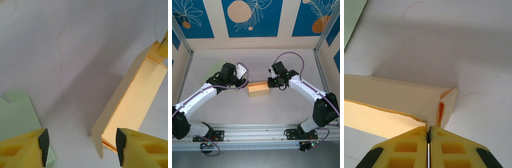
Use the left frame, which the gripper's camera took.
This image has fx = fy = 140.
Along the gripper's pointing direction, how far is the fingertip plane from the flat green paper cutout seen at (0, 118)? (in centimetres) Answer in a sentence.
Measured along the approach axis, the fingertips are short of the flat green paper cutout seen at (0, 118) by 15.7 centimetres.
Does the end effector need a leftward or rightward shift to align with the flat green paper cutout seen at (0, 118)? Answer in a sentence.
To bring the tool in line with the flat green paper cutout seen at (0, 118), nudge it left.
